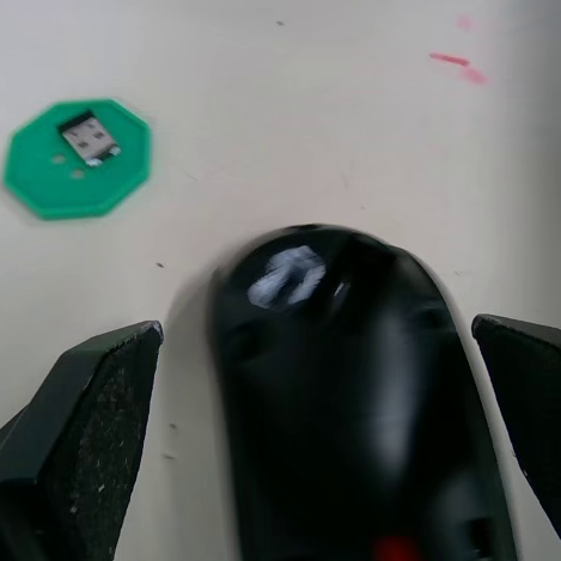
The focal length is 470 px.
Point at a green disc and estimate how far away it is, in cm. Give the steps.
Location: (78, 157)
Endpoints: (4, 165), (150, 154)
Size in pixels = sqrt((150 - 4)^2 + (165 - 154)^2) = 146 px
Actual size: about 5.0 cm
Distance = focal length * actual size / size in pixels = 470 * 5.0 / 146 = 16.1 cm
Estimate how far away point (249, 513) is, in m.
0.094
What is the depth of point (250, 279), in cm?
11.6
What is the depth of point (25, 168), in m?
0.160
